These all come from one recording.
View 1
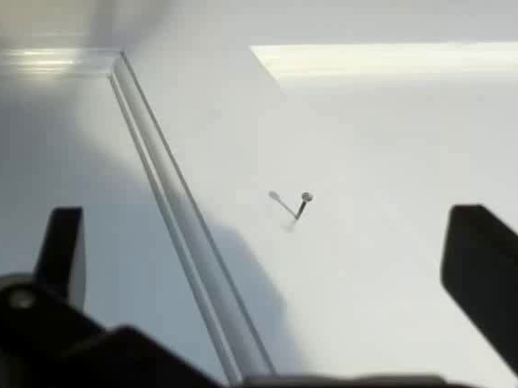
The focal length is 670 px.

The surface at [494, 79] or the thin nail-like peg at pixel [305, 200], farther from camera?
surface at [494, 79]

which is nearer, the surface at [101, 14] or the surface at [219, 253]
surface at [219, 253]

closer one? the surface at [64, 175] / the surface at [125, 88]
surface at [64, 175]

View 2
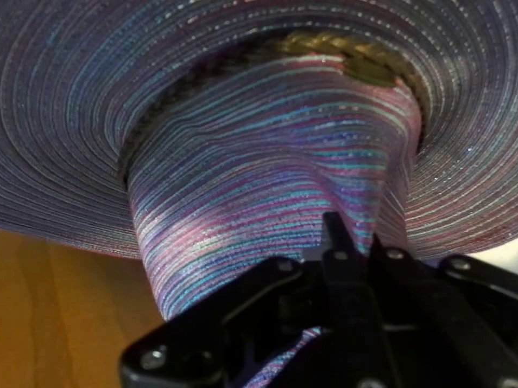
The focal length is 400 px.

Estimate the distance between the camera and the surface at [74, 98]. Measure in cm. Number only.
19.7

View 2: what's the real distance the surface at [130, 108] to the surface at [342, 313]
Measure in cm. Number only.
15.6

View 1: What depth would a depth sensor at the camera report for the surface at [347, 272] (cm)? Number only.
31.5

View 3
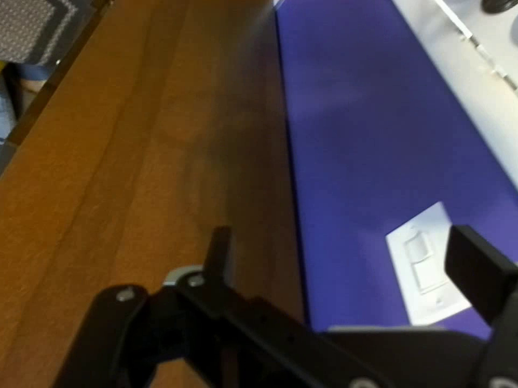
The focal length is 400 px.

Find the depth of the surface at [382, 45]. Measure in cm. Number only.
66.7

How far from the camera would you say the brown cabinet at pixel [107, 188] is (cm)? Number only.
46.5

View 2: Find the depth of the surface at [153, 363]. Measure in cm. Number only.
8.5

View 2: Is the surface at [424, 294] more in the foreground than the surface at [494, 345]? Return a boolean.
False

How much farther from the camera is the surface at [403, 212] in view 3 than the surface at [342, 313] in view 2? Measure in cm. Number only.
37.8

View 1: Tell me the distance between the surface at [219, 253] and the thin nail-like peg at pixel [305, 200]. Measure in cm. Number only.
6.3

